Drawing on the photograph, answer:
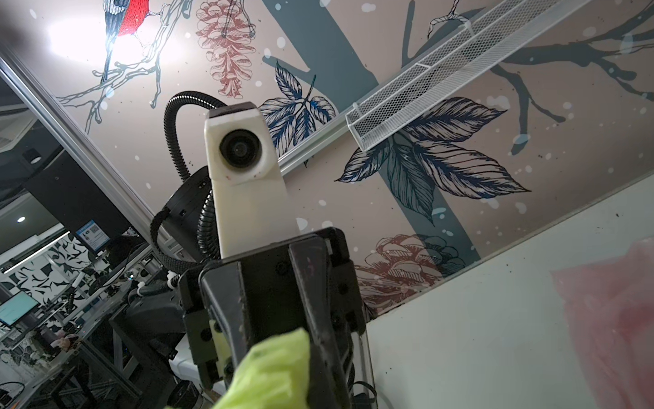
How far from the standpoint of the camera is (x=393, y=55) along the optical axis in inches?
21.98

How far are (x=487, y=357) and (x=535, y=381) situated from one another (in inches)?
2.58

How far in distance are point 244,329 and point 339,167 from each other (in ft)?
1.72

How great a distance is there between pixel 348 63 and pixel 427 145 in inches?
8.40

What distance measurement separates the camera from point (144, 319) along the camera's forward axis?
15.57 inches

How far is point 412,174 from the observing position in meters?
0.64

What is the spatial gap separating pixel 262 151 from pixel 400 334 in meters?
0.54

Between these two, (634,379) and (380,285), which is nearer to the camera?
(634,379)

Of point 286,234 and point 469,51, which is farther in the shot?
point 469,51

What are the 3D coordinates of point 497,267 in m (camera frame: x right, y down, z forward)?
(0.309, 0.105, 0.605)

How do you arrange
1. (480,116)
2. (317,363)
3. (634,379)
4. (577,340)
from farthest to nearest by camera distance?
(480,116), (577,340), (634,379), (317,363)

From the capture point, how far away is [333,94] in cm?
58.3

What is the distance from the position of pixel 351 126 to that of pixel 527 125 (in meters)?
0.35

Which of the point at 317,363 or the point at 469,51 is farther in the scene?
the point at 469,51

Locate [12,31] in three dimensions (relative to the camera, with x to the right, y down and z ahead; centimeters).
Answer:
(-61.6, -31.5, 52.1)

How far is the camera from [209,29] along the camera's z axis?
0.53 meters

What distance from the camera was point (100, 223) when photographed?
751 mm

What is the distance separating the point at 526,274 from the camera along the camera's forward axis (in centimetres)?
55.8

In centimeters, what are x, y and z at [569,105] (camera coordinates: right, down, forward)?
(43.5, -17.0, 59.0)

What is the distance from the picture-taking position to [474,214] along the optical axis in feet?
2.20

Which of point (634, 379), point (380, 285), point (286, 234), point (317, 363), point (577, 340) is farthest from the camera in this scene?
point (380, 285)

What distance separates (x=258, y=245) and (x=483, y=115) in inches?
22.04

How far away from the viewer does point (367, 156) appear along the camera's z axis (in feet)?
2.06
